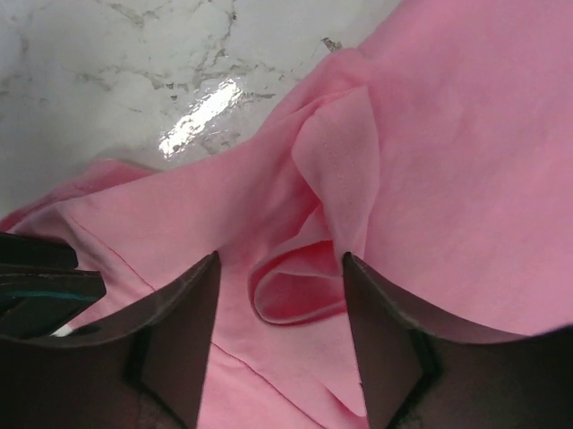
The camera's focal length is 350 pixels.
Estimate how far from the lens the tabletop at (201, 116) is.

16.6 centimetres.

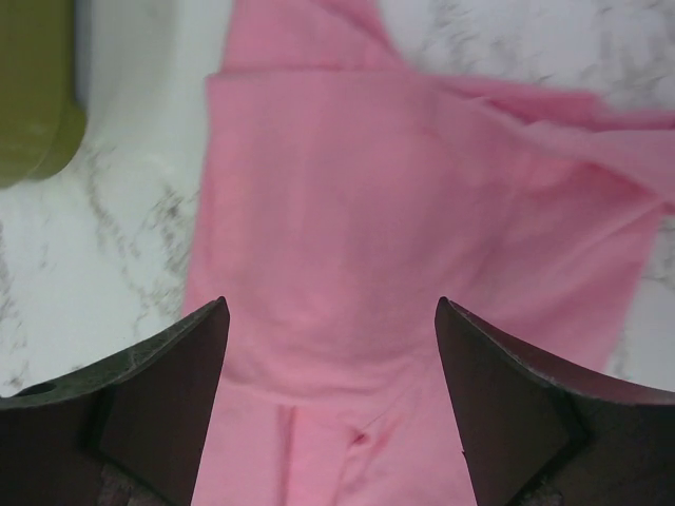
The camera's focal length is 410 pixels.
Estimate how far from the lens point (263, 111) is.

24.6 centimetres.

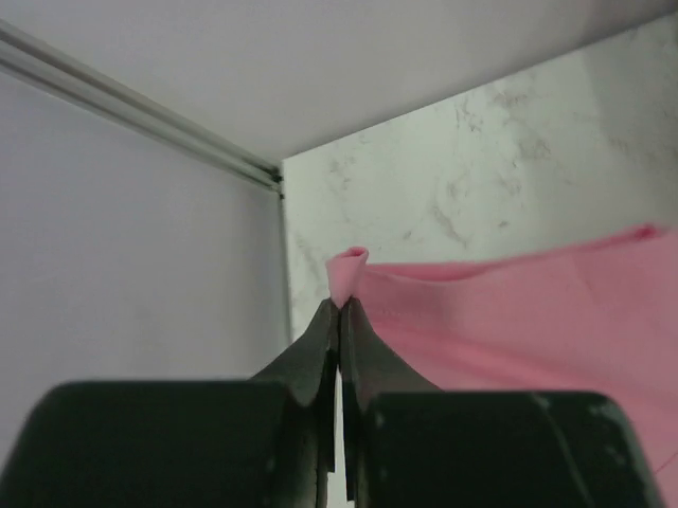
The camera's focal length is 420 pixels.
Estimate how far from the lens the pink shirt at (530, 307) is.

38.5 centimetres.

